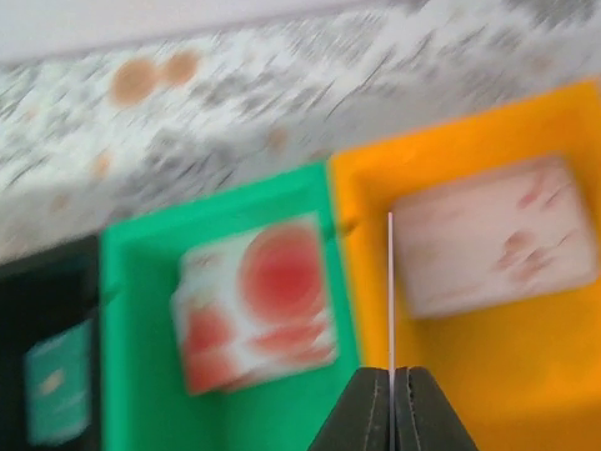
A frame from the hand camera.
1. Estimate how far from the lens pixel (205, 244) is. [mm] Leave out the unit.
294
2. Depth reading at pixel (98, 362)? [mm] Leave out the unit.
265
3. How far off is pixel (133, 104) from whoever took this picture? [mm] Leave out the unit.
412
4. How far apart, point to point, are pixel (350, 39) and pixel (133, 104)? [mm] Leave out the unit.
169
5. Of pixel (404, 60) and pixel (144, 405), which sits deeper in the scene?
pixel (404, 60)
